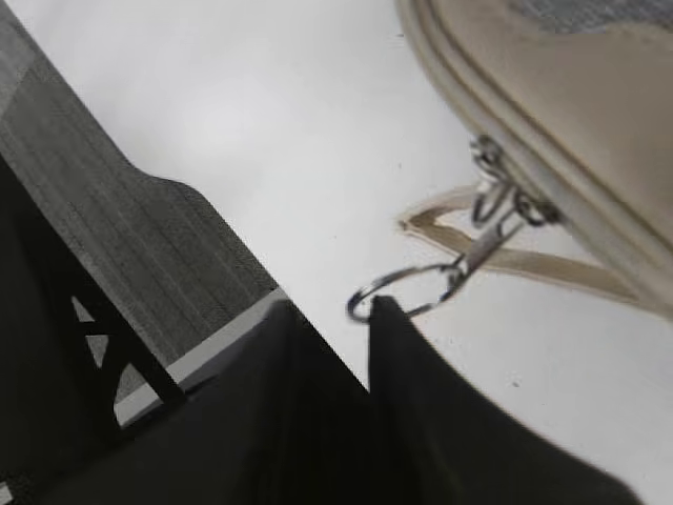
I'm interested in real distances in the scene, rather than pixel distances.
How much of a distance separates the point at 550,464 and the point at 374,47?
22.5cm

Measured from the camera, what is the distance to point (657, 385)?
0.206 meters

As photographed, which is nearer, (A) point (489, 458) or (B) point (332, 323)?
(A) point (489, 458)

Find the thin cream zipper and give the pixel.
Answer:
(505, 174)

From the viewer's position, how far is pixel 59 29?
0.349m

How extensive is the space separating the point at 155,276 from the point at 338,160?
118.7 cm

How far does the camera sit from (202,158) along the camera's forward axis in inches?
11.92

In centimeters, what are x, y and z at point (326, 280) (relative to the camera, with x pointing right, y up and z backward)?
(-0.6, -2.5, -26.9)

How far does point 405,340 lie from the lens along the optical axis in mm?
96

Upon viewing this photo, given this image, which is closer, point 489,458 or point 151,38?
point 489,458

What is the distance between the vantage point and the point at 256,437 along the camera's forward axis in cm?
6.8

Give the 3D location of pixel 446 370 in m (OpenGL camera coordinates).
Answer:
(0.018, -0.023, -0.087)

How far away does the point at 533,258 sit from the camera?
223mm

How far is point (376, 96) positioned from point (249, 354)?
18.7 cm

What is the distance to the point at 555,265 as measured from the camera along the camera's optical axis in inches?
8.63

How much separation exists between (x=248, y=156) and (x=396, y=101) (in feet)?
0.296

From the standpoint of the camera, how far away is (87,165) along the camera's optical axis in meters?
1.432
